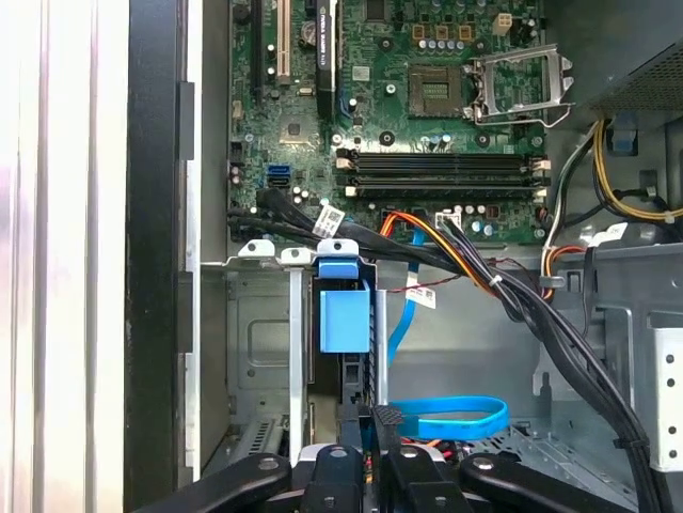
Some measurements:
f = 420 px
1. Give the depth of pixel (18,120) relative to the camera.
~0.334m
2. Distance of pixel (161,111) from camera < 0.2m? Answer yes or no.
yes
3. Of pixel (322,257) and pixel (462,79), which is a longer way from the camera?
pixel (462,79)
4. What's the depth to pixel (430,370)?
~0.338m
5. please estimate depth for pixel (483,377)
~0.339m
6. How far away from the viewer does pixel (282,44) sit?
~0.312m
